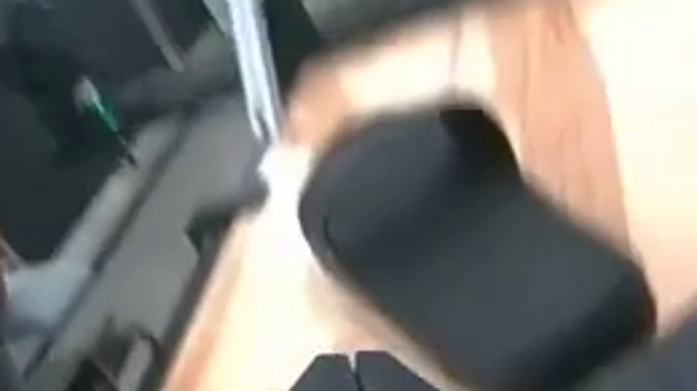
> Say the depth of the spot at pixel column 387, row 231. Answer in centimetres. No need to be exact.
About 38 centimetres.
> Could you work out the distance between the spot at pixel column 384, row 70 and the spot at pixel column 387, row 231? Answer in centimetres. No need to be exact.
About 29 centimetres.
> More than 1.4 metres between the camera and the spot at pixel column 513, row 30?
No.
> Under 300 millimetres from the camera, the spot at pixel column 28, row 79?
No.
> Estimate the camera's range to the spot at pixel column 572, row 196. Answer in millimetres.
About 413 millimetres.
